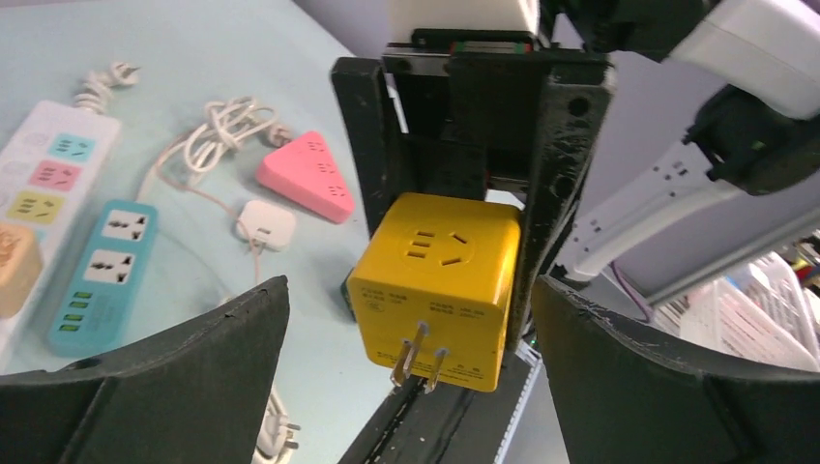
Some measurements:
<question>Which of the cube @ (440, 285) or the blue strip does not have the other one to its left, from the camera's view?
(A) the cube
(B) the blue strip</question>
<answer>(B)</answer>
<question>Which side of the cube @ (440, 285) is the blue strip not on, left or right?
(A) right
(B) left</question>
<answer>(A)</answer>
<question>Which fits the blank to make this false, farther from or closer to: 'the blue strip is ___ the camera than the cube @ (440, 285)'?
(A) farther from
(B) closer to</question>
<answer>(B)</answer>
